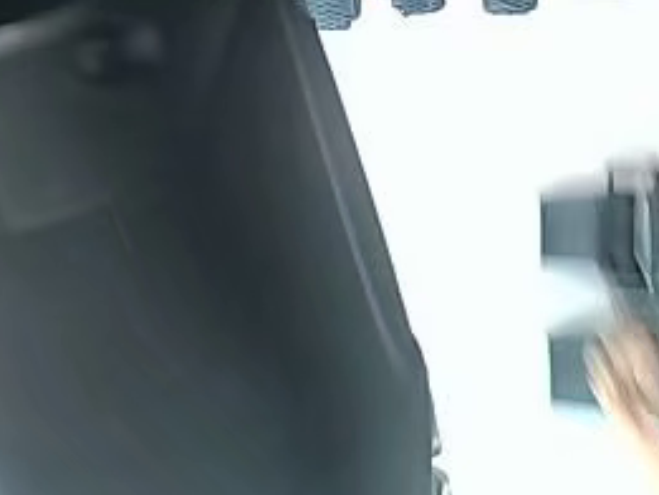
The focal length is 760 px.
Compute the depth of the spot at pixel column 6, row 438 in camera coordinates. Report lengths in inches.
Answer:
Approx. 2.3 in.
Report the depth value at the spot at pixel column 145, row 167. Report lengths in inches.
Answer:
Approx. 2.0 in.
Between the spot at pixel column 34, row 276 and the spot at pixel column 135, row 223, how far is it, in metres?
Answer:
Approx. 0.007 m.
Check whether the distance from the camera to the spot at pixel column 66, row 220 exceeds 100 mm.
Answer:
No.
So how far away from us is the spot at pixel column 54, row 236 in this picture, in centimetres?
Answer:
Approx. 5.2 cm.
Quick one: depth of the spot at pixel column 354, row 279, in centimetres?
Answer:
Approx. 6.3 cm.
